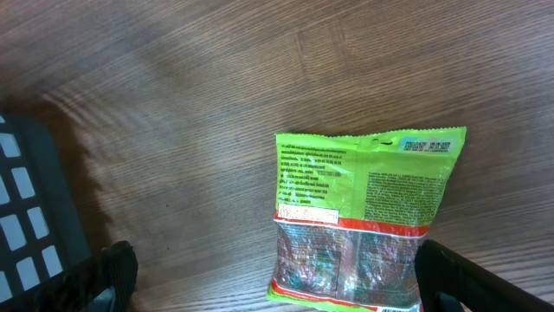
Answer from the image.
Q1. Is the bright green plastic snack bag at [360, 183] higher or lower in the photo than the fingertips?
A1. Higher.

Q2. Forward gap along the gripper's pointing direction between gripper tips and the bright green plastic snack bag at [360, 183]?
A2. About 0.119 m.

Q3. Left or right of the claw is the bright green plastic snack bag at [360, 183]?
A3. Right.

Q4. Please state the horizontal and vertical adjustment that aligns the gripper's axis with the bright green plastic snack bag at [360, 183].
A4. 0.065 m right and 0.044 m down.

